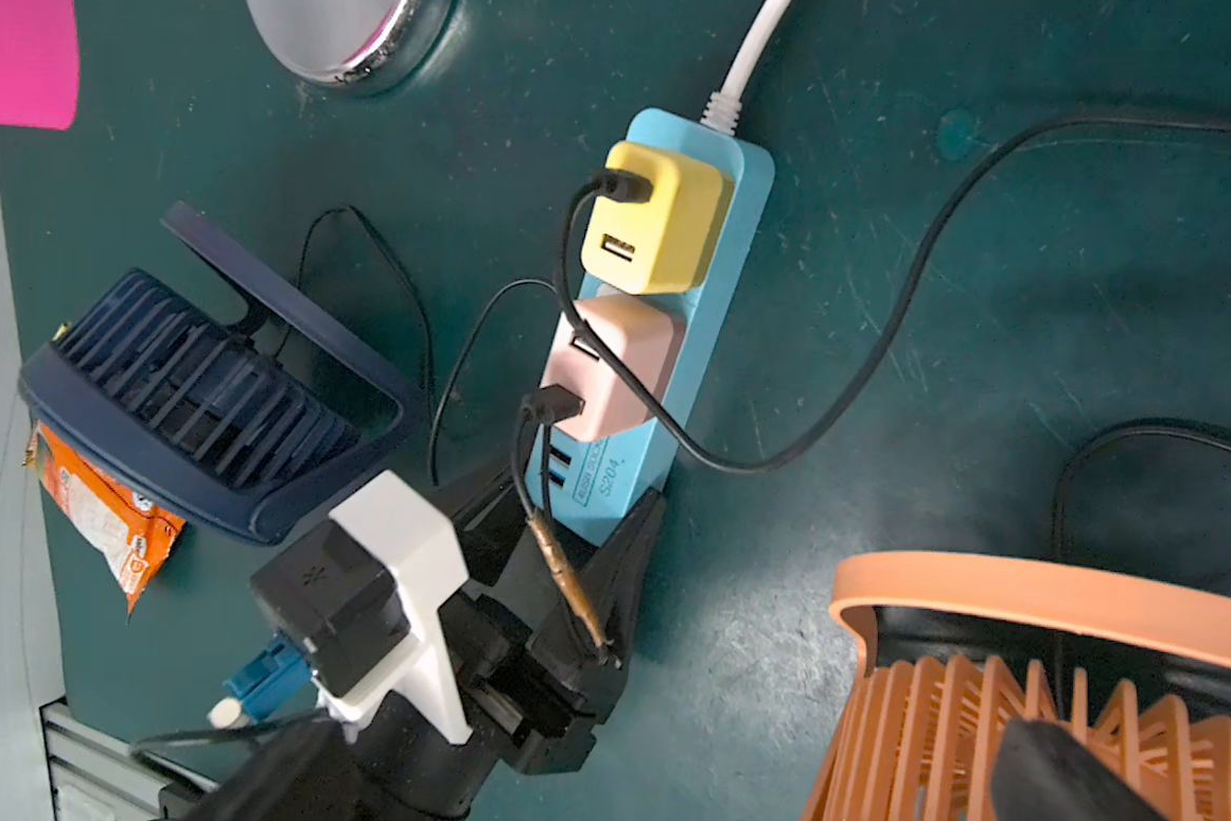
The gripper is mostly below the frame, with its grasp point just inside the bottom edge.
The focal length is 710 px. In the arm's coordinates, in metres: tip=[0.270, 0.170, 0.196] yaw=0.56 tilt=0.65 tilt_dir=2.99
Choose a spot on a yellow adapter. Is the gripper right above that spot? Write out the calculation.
Yellow adapter: at (651, 240)
Going straight down, the gripper lands at: (904, 492)
Gap right in the picture ≈ -0.070 m
Gap up in the picture ≈ 0.082 m
Picture right, in the arm's axes = (cos(yaw), sin(yaw)) = (cos(0.56), sin(0.56)) = (0.847, 0.531)
Picture up, in the arm's axes = (-sin(yaw), cos(yaw)) = (-0.531, 0.847)
Move = gap right × picture right + gap up × picture up = -0.070 × (0.847, 0.531) + 0.082 × (-0.531, 0.847) = (-0.103, 0.032) m
Goal = tip + move = (0.270, 0.170) + (-0.103, 0.032) = (0.167, 0.202) m
Distance to move = √((-0.103)² + 0.032²) = 0.108 m
Lined up (within 0.02 m)? 0.108 ≥ 0.02, so no
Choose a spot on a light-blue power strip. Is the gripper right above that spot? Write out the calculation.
Light-blue power strip: at (616, 470)
Going straight down, the gripper lands at: (904, 492)
Gap right in the picture ≈ -0.105 m
Gap up in the picture ≈ 0.001 m
Picture right, in the arm's axes = (cos(yaw), sin(yaw)) = (cos(0.56), sin(0.56)) = (0.847, 0.531)
Picture up, in the arm's axes = (-sin(yaw), cos(yaw)) = (-0.531, 0.847)
Move = gap right × picture right + gap up × picture up = -0.105 × (0.847, 0.531) + 0.001 × (-0.531, 0.847) = (-0.089, -0.055) m
Goal = tip + move = (0.270, 0.170) + (-0.089, -0.055) = (0.181, 0.115) m
Distance to move = √((-0.089)² + (-0.055)²) = 0.105 m
Lined up (within 0.02 m)? 0.105 ≥ 0.02, so no
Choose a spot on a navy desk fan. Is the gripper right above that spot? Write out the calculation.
Navy desk fan: at (157, 386)
Going straight down, the gripper lands at: (904, 492)
Gap right in the picture ≈ -0.285 m
Gap up in the picture ≈ 0.029 m
Picture right, in the arm's axes = (cos(yaw), sin(yaw)) = (cos(0.56), sin(0.56)) = (0.847, 0.531)
Picture up, in the arm's axes = (-sin(yaw), cos(yaw)) = (-0.531, 0.847)
Move = gap right × picture right + gap up × picture up = -0.285 × (0.847, 0.531) + 0.029 × (-0.531, 0.847) = (-0.257, -0.127) m
Goal = tip + move = (0.270, 0.170) + (-0.257, -0.127) = (0.013, 0.043) m
Distance to move = √((-0.257)² + (-0.127)²) = 0.287 m
Lined up (within 0.02 m)? 0.287 ≥ 0.02, so no
